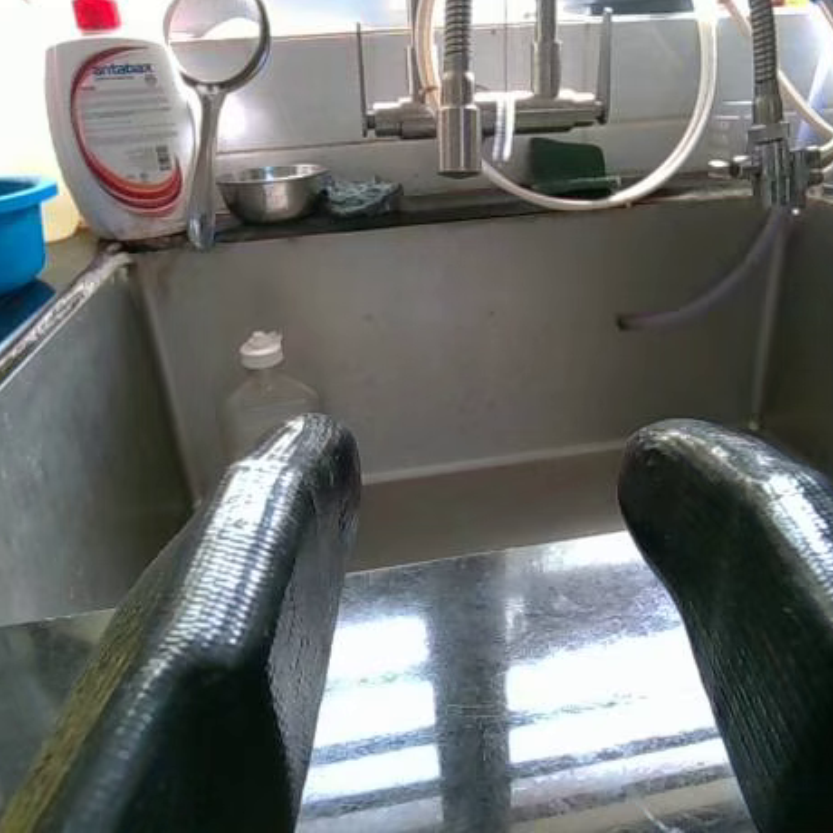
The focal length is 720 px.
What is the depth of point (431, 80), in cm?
51.8
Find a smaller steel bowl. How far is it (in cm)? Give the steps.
Location: (268, 194)
Edge pixels: (221, 193), (319, 193)
Apparent span = 319 - 221 = 98 px
True span ≈ 7.1 cm
Distance = focal length · true span / apparent span = 720 · 7.1 / 98 = 52.2 cm
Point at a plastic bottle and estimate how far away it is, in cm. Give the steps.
Location: (114, 95)
Edge pixels: (49, 114), (181, 88)
Apparent span = √((181 - 49)² + (114 - 88)²) = 135 px
True span ≈ 8.7 cm
Distance = focal length · true span / apparent span = 720 · 8.7 / 135 = 46.4 cm
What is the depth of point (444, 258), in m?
0.57
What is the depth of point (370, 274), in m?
0.57
